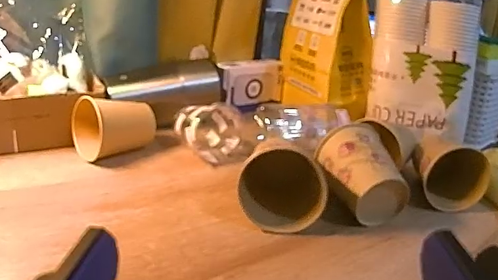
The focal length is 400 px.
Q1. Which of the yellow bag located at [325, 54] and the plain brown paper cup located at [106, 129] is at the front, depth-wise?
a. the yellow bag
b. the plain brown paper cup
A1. b

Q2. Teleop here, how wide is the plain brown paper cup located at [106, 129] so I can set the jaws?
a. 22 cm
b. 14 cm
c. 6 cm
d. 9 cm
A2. c

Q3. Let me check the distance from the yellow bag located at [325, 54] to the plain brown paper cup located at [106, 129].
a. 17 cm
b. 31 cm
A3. b

